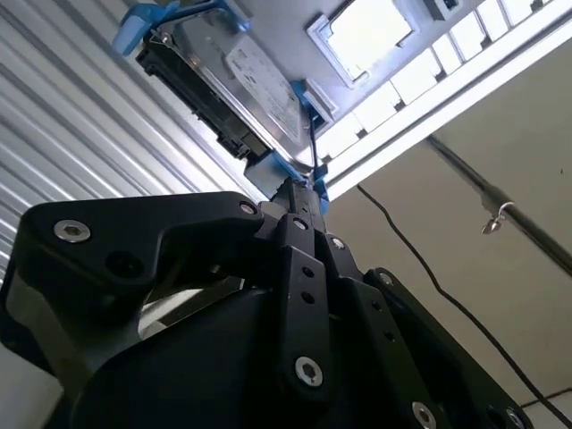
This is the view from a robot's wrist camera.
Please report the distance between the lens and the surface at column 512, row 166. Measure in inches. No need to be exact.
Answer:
48 inches
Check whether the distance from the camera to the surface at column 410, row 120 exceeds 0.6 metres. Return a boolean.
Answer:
False
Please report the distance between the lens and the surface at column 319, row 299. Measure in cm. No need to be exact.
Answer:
9 centimetres
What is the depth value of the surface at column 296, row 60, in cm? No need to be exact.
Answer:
28 centimetres
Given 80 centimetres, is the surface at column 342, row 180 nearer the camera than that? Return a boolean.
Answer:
True
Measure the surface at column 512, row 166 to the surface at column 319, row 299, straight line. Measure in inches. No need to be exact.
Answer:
55 inches
